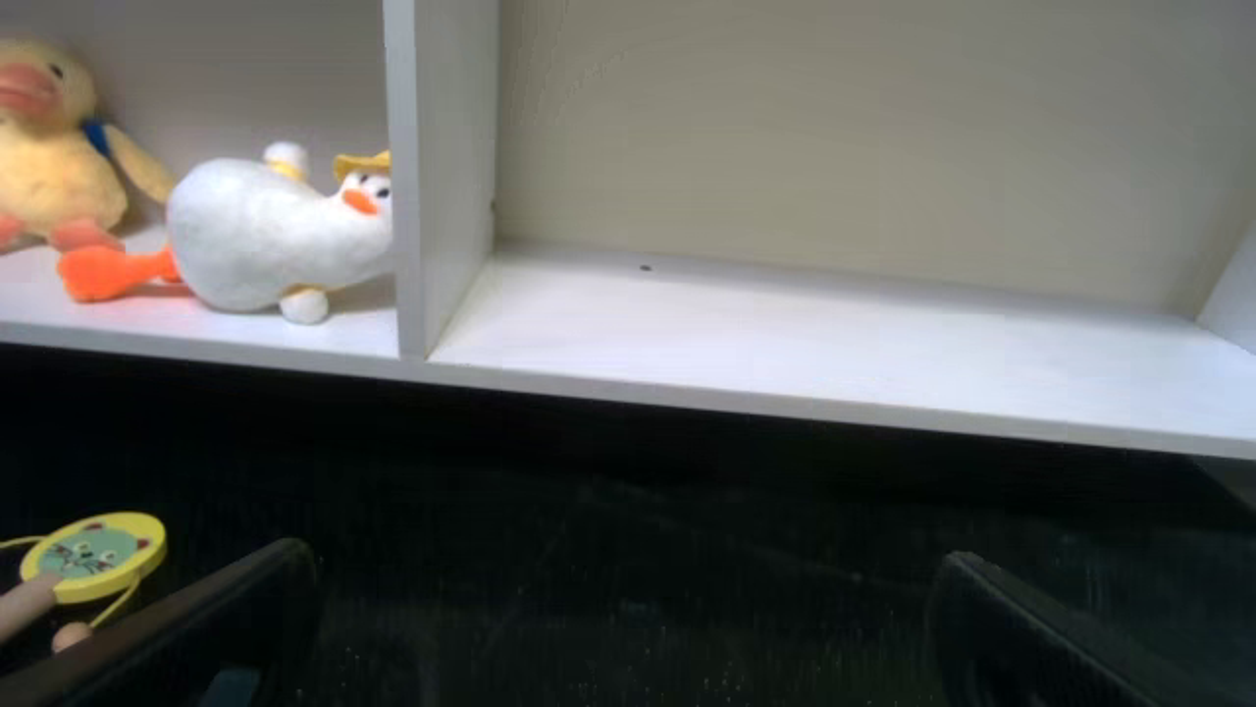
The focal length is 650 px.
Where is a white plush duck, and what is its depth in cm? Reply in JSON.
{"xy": [277, 244], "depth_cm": 29.7}
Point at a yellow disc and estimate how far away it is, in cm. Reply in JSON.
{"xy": [106, 548], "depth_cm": 27.8}
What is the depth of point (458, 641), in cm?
28.1
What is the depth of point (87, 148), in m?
0.37
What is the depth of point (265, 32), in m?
0.38
